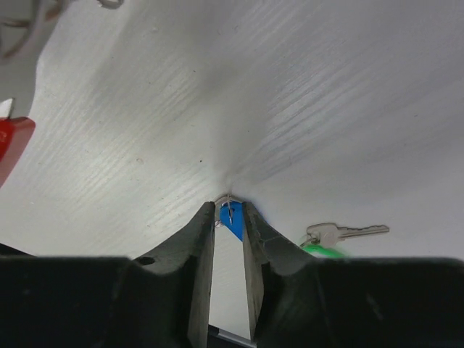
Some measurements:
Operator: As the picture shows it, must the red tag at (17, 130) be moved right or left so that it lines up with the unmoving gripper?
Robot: right
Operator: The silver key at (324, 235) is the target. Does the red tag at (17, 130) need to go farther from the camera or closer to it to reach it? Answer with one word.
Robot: farther
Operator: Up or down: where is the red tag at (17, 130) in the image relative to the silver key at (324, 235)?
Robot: up
